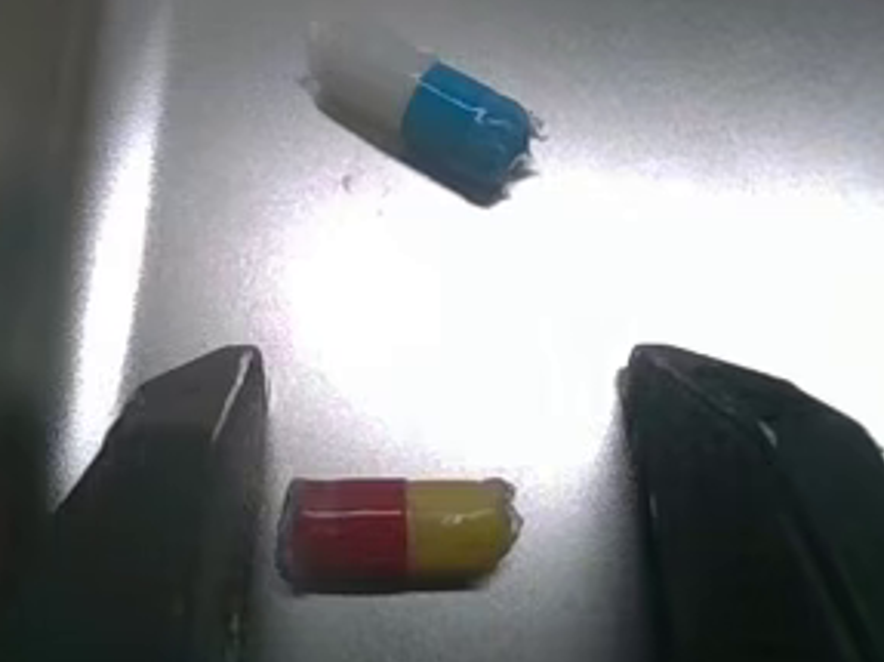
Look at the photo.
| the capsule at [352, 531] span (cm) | 1.9 |
